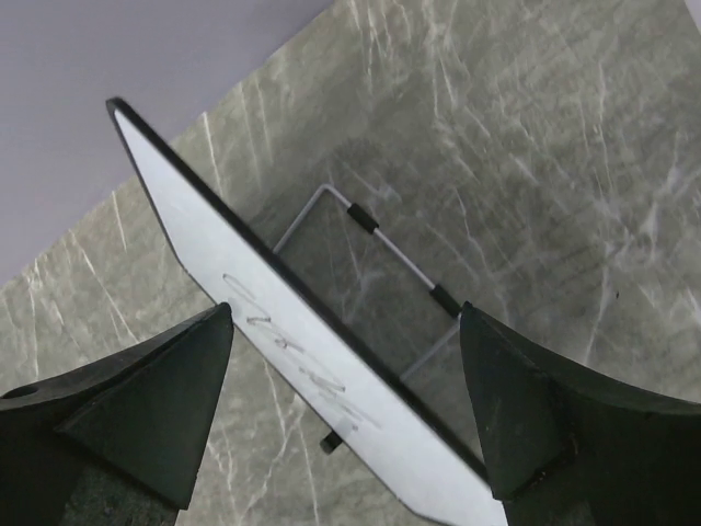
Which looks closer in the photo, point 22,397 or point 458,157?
point 22,397

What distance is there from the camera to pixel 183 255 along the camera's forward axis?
353mm

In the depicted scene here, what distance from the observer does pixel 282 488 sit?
0.43 metres

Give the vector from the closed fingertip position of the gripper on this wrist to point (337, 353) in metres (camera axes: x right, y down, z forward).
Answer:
(-0.005, 0.025, 0.052)

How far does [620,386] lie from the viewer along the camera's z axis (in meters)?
0.08

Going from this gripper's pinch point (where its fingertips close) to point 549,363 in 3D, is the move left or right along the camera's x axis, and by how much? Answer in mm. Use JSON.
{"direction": "right", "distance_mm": 46}

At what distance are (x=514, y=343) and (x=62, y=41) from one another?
292 millimetres

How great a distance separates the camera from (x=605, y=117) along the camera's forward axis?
25.9cm

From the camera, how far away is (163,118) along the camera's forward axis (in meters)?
0.37

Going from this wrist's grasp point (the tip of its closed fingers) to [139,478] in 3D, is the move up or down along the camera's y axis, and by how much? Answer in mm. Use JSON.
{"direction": "down", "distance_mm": 26}

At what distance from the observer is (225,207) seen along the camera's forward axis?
0.20 meters

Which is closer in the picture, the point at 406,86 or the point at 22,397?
the point at 22,397

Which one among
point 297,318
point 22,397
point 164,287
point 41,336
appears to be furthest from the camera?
point 41,336

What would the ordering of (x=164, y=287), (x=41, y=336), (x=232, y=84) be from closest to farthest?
(x=232, y=84) → (x=164, y=287) → (x=41, y=336)

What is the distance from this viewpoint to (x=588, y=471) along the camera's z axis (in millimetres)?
64

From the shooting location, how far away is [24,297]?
0.55 metres

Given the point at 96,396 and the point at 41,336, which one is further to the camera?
the point at 41,336

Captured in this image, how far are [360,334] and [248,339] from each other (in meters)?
0.11

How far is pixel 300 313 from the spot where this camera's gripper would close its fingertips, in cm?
5.9

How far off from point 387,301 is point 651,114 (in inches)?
8.33

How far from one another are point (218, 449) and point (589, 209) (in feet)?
1.37

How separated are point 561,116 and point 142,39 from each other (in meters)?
0.27

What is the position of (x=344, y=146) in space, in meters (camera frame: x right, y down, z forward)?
(-0.011, -0.088, 0.333)

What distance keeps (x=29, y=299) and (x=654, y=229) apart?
67.6 centimetres

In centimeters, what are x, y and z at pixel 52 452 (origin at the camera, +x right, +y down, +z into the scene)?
(-4.6, 2.8, 6.3)

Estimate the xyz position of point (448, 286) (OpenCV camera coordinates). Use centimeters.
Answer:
(6.6, 1.9, 31.9)

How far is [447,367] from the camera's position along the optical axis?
331mm
